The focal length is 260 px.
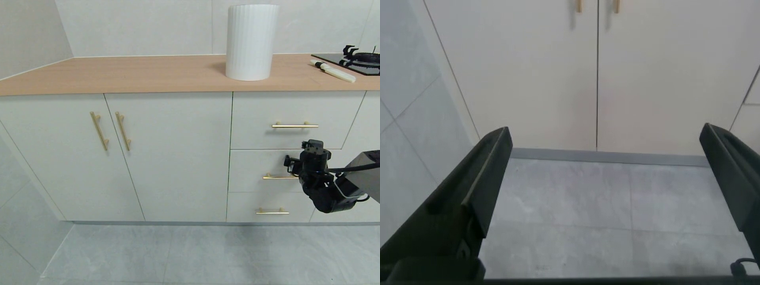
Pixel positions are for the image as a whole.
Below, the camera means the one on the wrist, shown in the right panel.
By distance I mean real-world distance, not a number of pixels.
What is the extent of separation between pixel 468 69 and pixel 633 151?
0.575m

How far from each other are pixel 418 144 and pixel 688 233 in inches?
31.71

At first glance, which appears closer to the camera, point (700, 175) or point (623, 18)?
point (623, 18)

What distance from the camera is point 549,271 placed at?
2.374 feet

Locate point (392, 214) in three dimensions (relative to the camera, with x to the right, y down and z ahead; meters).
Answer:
(-0.396, 0.162, 0.596)

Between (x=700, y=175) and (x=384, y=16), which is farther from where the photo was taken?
(x=700, y=175)

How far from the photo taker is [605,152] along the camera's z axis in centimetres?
98.4

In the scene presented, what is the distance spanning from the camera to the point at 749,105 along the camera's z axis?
69.4 centimetres

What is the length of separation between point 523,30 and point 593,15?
0.173 metres

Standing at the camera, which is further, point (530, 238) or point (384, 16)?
point (530, 238)

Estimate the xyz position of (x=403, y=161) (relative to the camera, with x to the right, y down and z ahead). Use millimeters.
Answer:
(-388, 46, 627)

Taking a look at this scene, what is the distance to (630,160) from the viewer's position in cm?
99.8

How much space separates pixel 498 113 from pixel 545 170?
306mm

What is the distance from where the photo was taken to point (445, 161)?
0.788m

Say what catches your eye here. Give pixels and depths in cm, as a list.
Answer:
- grey floor tiles (597, 214): 85.1 cm

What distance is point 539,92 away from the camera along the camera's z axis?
0.757m

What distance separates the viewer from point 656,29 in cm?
58.5

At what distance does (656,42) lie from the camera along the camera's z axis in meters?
0.607
